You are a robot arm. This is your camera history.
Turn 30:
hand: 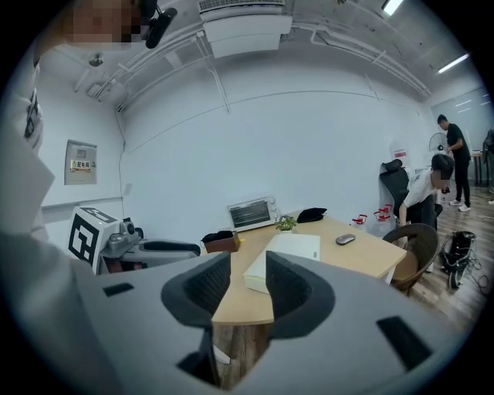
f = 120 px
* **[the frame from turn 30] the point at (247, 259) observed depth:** 0.57 m
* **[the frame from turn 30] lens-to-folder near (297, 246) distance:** 0.46 m
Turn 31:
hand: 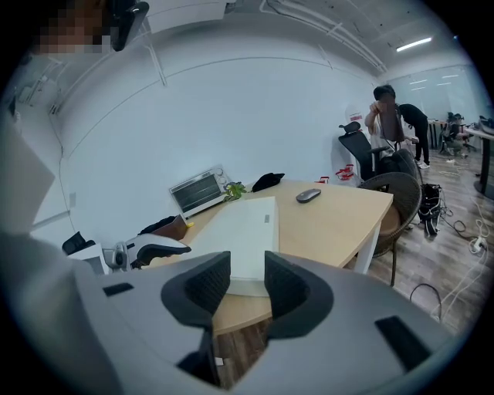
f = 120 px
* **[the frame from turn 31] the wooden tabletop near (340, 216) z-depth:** 0.26 m
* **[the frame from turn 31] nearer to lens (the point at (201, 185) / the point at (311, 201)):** The point at (311, 201)
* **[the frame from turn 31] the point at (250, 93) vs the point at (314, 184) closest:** The point at (314, 184)
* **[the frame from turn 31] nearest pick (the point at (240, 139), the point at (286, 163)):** The point at (240, 139)
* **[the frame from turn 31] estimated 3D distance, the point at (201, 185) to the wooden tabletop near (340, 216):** 0.78 m
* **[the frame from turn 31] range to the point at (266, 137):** 1.08 m
